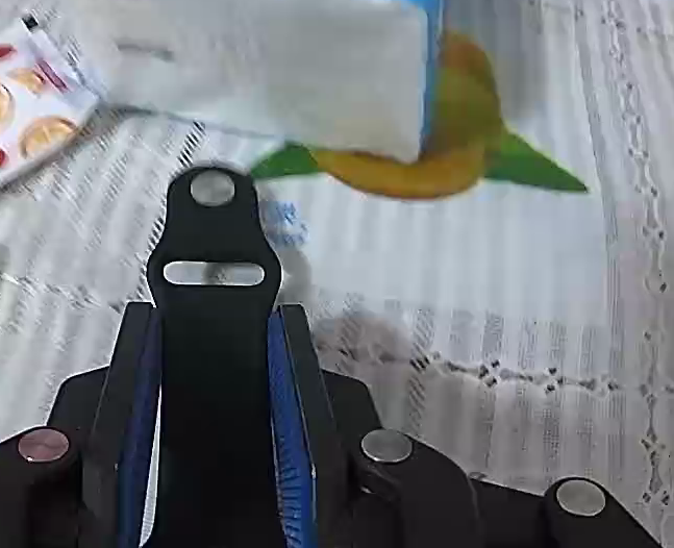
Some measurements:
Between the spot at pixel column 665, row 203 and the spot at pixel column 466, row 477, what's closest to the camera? The spot at pixel column 466, row 477.
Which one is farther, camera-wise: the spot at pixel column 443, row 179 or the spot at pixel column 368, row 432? The spot at pixel column 443, row 179.
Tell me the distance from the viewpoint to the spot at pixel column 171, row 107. About 6.3 in.
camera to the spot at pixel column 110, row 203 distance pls About 6.1 in.
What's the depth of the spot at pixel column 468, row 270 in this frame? About 5.9 in.
